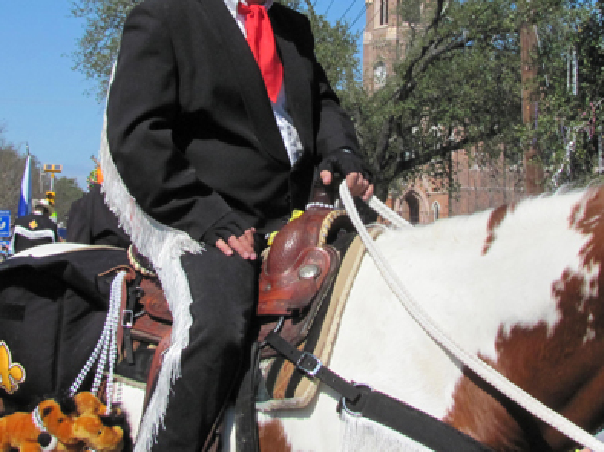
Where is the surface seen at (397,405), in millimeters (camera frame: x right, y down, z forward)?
(256, 476, 2368)

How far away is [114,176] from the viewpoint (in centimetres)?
286

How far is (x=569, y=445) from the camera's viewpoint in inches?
96.2

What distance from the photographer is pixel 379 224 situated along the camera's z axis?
2.89 meters

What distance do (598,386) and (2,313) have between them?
2.07 meters

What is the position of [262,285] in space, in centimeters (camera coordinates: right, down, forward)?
(-12, 18, 270)

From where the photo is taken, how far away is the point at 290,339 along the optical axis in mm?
2560

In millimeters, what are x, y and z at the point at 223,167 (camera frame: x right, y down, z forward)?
(-270, -201, 2913)

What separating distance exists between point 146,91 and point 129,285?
2.30 feet

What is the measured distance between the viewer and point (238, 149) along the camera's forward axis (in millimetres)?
2937

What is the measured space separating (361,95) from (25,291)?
86.7 feet

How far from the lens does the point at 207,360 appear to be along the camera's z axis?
8.32 ft

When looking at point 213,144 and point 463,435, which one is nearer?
point 463,435

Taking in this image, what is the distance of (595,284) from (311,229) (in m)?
0.86

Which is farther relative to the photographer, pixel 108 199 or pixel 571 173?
pixel 571 173

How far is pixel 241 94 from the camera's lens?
2.92 metres

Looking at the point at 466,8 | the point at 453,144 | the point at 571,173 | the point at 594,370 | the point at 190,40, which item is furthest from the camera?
the point at 453,144

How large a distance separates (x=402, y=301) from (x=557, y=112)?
530 inches

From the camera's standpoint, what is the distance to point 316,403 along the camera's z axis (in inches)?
97.6

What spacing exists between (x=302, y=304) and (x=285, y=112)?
0.86 metres

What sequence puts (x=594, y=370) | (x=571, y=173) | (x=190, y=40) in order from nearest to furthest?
(x=594, y=370)
(x=190, y=40)
(x=571, y=173)

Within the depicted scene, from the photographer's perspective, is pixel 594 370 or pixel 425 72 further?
pixel 425 72

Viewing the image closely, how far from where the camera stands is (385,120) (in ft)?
91.0
